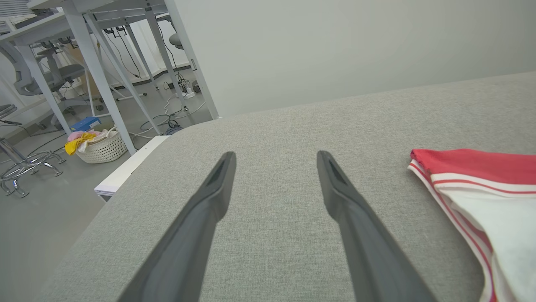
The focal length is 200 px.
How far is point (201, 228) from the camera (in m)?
0.068
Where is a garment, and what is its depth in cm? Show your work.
Pixel: (71, 145)
Edges: (65, 151), (89, 132)
Span in pixels = sqrt((89 - 65)**2 + (151 - 132)**2) = 31 px
Actual span ~ 17.2 cm
Depth = focal length * actual span / span in pixels = 200 * 17.2 / 31 = 111.0 cm
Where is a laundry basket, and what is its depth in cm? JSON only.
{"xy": [106, 150], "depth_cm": 115.3}
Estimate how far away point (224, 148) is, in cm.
35.4
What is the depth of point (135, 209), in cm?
29.0
